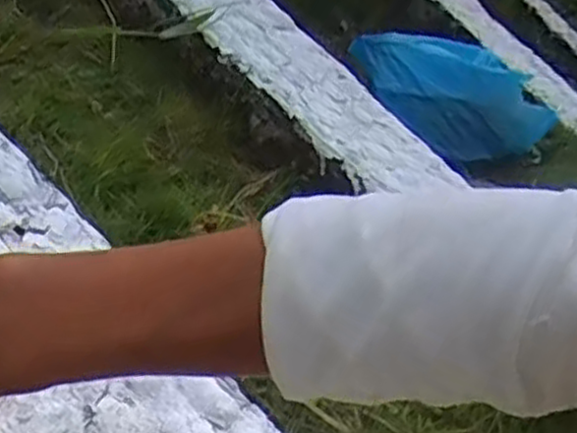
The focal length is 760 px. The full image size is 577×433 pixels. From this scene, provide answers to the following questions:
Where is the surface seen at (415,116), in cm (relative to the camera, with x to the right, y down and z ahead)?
(16.7, -13.2, 99.9)

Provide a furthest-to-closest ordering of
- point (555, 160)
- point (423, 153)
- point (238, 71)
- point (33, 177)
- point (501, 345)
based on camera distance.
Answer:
point (555, 160) → point (423, 153) → point (238, 71) → point (33, 177) → point (501, 345)

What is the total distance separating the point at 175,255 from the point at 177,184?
399mm

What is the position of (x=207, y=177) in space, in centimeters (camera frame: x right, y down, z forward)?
(-7.4, -3.5, 69.4)

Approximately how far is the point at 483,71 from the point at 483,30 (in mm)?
232

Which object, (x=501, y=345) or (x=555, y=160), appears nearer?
(x=501, y=345)

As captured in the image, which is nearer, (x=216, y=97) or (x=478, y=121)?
(x=216, y=97)

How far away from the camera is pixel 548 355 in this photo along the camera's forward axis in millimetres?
233

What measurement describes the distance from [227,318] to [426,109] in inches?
31.29

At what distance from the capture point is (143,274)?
0.260 meters

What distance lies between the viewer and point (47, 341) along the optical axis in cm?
26.6

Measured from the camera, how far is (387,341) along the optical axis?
0.800 feet

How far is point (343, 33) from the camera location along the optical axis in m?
1.263

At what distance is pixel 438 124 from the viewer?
1014 mm

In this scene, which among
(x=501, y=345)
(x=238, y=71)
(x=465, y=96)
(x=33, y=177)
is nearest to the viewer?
(x=501, y=345)

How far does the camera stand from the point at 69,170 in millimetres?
566

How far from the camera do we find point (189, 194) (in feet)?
2.141

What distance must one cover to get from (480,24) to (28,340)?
1.083 metres

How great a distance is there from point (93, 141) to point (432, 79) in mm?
524

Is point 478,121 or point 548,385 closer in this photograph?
point 548,385

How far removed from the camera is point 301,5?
50.47 inches

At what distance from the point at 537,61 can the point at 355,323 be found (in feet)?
3.818

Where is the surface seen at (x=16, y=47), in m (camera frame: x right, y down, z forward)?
(-0.243, -0.150, 0.679)
